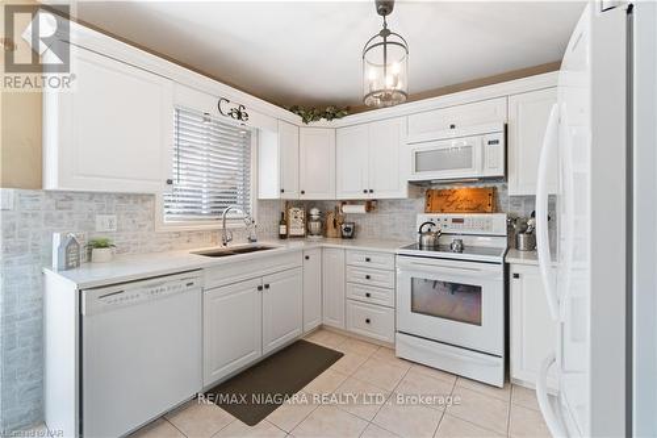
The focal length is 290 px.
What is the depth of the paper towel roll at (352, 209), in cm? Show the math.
Endpoints: (341, 209), (366, 209)
Actual size ≈ 28.6 cm
Apparent size = 366 − 341 = 25 px
Distance = focal length × actual size ÷ apparent size = 290 × 28.6 ÷ 25 = 331.8 cm
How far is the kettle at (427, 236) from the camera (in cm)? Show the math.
Endpoints: (429, 220), (429, 248)
Actual size ≈ 24.8 cm
Apparent size = 248 − 220 = 28 px
Distance = focal length × actual size ÷ apparent size = 290 × 24.8 ÷ 28 = 256.9 cm
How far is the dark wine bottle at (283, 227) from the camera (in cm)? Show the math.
Endpoints: (281, 211), (283, 239)
Actual size ≈ 31.6 cm
Apparent size = √((283 − 281)² + (239 − 211)²) = 28 px
Distance = focal length × actual size ÷ apparent size = 290 × 31.6 ÷ 28 = 327.3 cm
